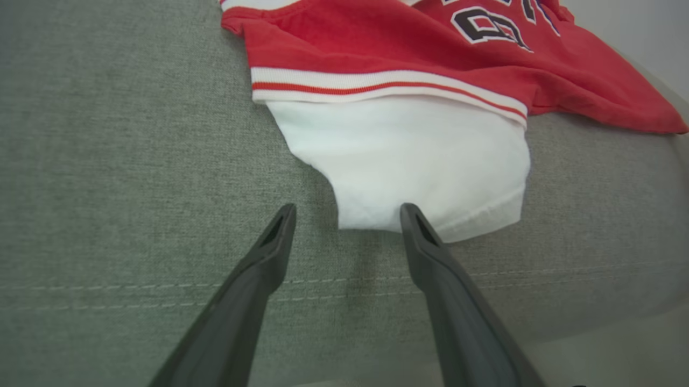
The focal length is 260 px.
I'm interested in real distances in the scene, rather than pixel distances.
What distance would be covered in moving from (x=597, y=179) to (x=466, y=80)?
113 millimetres

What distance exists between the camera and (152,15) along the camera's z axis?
12.9cm

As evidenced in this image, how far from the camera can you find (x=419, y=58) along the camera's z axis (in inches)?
6.25

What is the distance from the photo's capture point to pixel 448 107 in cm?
13.7

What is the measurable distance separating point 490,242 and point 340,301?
0.085 m

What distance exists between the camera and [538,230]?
0.470 ft

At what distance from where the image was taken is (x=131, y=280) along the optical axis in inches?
3.55

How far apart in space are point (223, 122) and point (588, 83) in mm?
261

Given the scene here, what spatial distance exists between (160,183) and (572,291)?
0.705 feet

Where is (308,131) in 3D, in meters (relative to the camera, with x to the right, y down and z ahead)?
(-0.016, -0.033, 0.120)

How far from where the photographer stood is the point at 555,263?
0.468 ft

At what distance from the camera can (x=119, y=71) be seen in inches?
4.37

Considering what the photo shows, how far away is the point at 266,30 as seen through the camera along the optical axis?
122mm

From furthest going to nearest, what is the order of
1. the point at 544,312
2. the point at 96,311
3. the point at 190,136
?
the point at 544,312, the point at 190,136, the point at 96,311

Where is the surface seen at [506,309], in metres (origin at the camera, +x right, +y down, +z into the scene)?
(0.083, 0.054, 0.132)

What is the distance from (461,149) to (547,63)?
11.7 centimetres

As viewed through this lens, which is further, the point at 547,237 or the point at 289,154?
the point at 547,237

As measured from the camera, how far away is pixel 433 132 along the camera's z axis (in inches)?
5.20

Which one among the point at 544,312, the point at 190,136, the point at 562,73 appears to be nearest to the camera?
the point at 190,136

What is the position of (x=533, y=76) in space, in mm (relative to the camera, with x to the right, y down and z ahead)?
(123, -84, 166)

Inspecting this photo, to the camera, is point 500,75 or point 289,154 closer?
point 289,154

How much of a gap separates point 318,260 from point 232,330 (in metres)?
0.052

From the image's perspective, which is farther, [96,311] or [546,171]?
[546,171]
